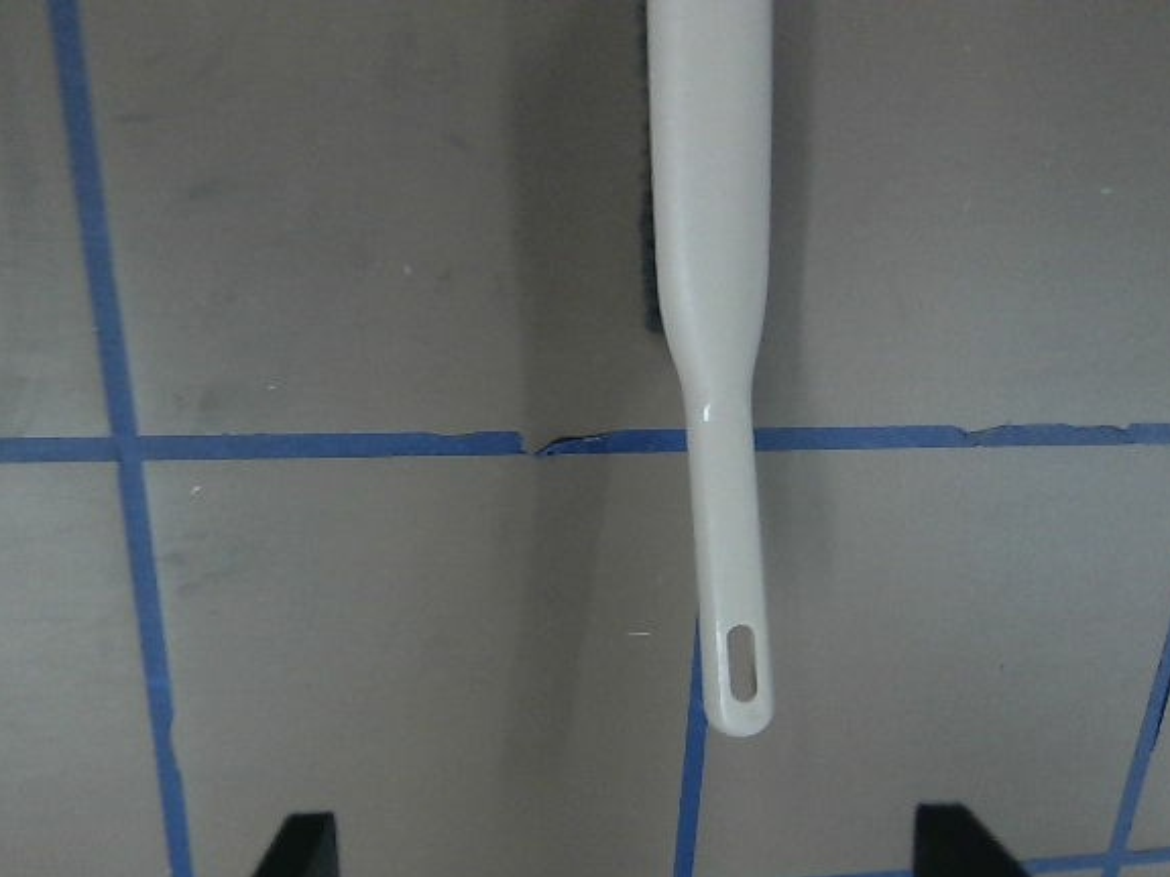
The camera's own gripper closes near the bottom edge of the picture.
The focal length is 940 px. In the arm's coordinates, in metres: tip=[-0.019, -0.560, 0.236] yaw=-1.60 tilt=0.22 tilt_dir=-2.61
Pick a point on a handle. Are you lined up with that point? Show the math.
Handle: pixel (735, 670)
Going straight down, the gripper lands at: (511, 471)
Offset right in the picture ≈ 0.074 m
Offset up in the picture ≈ -0.058 m
Picture right, in the arm's axes = (cos(yaw), sin(yaw)) = (cos(-1.60), sin(-1.60)) = (-0.029, -1.000)
Picture up, in the arm's axes = (-sin(yaw), cos(yaw)) = (1.000, -0.029)
Move = offset right × picture right + offset up × picture up = 0.074 × (-0.029, -1.000) + (-0.058) × (1.000, -0.029) = (-0.060, -0.072) m
Target = tip + move = (-0.019, -0.560) + (-0.060, -0.072) = (-0.079, -0.632) m
Distance to move = √((-0.060)² + (-0.072)²) = 0.094 m
Lined up (within 0.02 m)? 0.094 ≥ 0.02, so no
